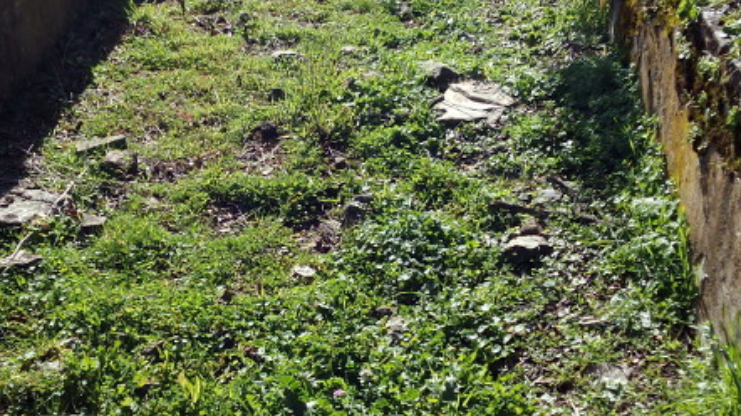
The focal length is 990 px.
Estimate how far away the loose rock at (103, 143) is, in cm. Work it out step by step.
Edge pixels: (74, 149), (126, 139)
True size ≈ 26.9 cm
Size in pixels = √((126 − 74)² + (149 − 139)²) = 53 px
Distance = focal length × true size / size in pixels = 990 × 26.9 / 53 = 502.5 cm
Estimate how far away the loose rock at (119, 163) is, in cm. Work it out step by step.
Edge pixels: (100, 163), (138, 163)
True size ≈ 18.6 cm
Size in pixels = 138 − 100 = 38 px
Distance = focal length × true size / size in pixels = 990 × 18.6 / 38 = 484.6 cm
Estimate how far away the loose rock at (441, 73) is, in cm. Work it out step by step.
Edge pixels: (420, 63), (453, 83)
True size ≈ 21.3 cm
Size in pixels = √((453 − 420)² + (83 − 63)²) = 39 px
Distance = focal length × true size / size in pixels = 990 × 21.3 / 39 = 540.7 cm
